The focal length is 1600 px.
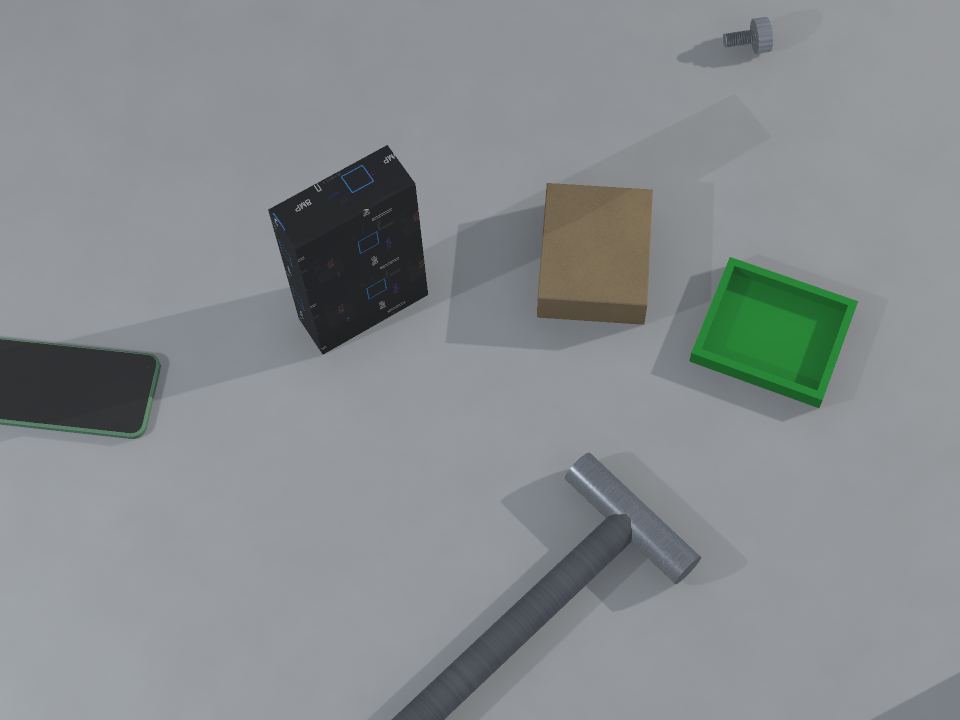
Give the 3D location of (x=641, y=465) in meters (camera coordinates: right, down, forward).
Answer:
(0.119, 0.078, 1.178)

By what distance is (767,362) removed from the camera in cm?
120.8

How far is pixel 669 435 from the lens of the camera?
1188 mm

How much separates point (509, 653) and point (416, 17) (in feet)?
1.832

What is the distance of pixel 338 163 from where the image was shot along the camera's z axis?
4.250ft

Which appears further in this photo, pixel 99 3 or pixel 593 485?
pixel 99 3

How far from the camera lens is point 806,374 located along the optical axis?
1.203 meters

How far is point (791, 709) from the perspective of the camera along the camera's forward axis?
1100 millimetres

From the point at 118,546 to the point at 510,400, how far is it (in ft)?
1.006

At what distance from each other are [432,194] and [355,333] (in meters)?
0.138

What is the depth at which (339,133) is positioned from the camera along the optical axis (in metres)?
1.308

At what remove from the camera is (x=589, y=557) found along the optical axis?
1123 millimetres

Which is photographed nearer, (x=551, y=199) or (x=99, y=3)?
(x=551, y=199)

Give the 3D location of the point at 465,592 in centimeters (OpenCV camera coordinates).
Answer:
(-1.0, 16.6, 114.0)

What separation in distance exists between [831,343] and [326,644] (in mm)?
439

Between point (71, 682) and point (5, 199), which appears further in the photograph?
point (5, 199)

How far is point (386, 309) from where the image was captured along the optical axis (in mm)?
1221
